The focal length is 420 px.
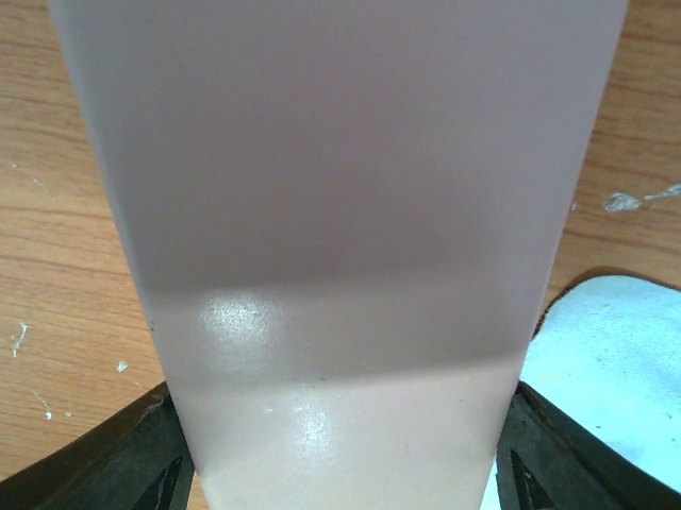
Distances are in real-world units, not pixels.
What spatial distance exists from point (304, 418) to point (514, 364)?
42 millimetres

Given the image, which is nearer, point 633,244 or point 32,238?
point 633,244

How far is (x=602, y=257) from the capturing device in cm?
9.5

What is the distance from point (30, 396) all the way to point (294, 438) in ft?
0.437

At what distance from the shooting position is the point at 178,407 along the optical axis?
0.258ft

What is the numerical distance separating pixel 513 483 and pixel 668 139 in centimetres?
7.4

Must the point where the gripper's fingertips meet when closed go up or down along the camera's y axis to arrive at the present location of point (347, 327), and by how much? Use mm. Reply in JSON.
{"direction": "up", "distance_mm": 19}

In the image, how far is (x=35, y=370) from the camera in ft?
0.492

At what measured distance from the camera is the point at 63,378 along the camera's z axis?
150 mm

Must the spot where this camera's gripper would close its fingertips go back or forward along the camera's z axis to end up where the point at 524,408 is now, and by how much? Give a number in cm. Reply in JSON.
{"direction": "back", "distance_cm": 1.9}

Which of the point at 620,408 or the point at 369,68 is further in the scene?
the point at 620,408

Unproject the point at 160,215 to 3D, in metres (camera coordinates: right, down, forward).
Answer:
(-0.027, -0.006, 0.062)

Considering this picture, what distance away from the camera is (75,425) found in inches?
6.49

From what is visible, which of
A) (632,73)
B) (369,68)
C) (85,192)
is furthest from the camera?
(85,192)

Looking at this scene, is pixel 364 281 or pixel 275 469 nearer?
pixel 364 281

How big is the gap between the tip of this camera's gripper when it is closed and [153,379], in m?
0.081

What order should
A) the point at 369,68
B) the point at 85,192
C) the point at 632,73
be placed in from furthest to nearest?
the point at 85,192, the point at 632,73, the point at 369,68

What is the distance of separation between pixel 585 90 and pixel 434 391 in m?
0.057

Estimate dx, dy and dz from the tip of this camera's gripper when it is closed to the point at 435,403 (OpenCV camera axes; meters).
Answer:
(0.018, -0.003, -0.013)

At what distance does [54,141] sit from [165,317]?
6.4 centimetres

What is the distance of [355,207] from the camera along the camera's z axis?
63mm

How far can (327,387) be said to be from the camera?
80mm

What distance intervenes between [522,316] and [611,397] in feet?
0.223

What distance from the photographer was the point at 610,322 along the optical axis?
0.103 meters

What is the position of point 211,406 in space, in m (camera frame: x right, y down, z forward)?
(-0.025, 0.030, 0.081)

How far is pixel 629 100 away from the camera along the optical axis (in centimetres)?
7.8

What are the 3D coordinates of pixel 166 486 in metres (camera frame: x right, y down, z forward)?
(-0.034, 0.045, 0.080)
